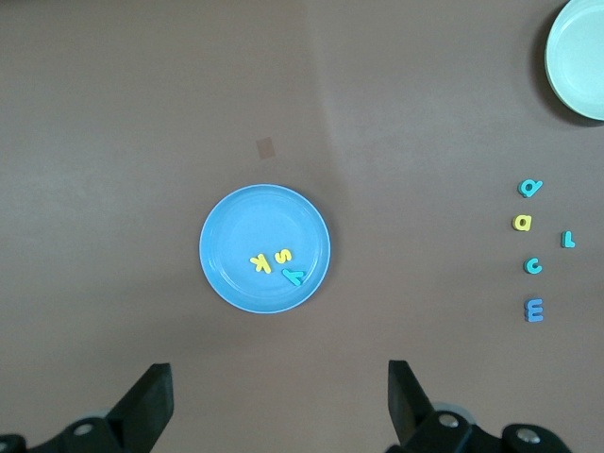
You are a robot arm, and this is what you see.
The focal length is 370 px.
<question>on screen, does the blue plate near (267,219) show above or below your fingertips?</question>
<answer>Above</answer>
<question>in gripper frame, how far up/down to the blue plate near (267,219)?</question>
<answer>4.4 cm up</answer>
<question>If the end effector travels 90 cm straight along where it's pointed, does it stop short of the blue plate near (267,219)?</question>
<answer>No</answer>
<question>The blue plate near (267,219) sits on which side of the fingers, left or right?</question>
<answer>left</answer>
